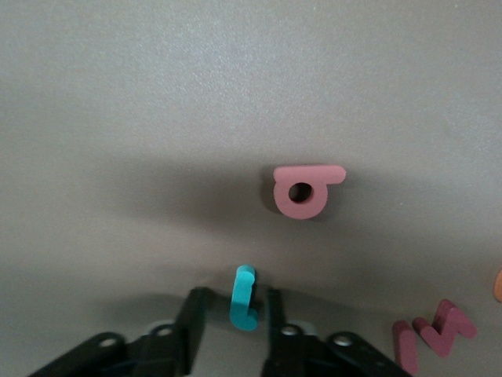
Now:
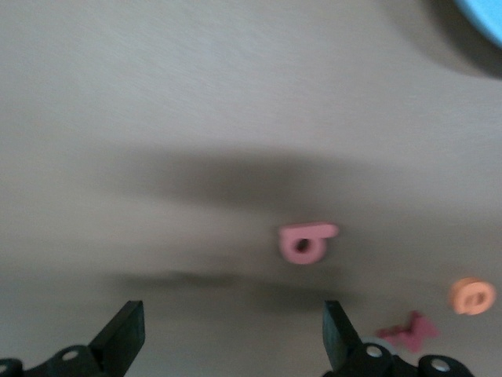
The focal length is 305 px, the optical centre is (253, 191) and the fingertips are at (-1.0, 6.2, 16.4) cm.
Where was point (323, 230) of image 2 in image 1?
[327, 173]
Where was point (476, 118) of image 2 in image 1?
out of view
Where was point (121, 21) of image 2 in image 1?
out of view
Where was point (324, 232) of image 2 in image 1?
[328, 176]
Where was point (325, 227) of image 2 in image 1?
[331, 168]
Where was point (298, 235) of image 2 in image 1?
[296, 178]
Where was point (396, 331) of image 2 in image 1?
[420, 325]
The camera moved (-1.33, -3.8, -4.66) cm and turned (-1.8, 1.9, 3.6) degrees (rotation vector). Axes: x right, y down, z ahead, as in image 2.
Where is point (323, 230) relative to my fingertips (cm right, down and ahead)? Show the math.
In image 1: (327, 173)
Lens distortion: small
Without the rotation = (327, 173) rotated by (1.8, -1.9, -3.6) degrees = (315, 159)
Shift in y = 159 - 230 = -71 px
Pixels from centre = 159 - 191 = -32 px
Depth = (focal length * move down - pixels from centre * move ahead) / shift = (305 * (-3.8) - (-32) * (-4.66)) / (-71) = (-1159 - 149.12) / (-71) = -1308.12 / (-71) = 18.4 cm
Right of the camera = (x - centre x) * depth / focal length = (323 - 253) * 18.4 / 305 = 4.2 cm
Down from the camera = (y - centre y) * depth / focal length = (230 - 191) * 18.4 / 305 = 2.4 cm
From the fingertips = (right, down, depth) - fingertips = (4.2, 2.4, 18.4) - (-1.0, 6.2, 16.4) = (5.2, -3.8, 2.0) cm
Between the fingers? no
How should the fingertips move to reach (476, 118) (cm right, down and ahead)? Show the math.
In image 1: out of view, so can't triangulate
Estimated depth ≈ 18.3 cm
Right of the camera ≈ 13.6 cm
Down from the camera ≈ -4.4 cm
From the fingertips = (right, down, depth) - fingertips = (13.6, -4.4, 18.3) - (-1.0, 6.2, 16.4) = (14.6, -10.6, 1.9) cm
Between the fingers? no
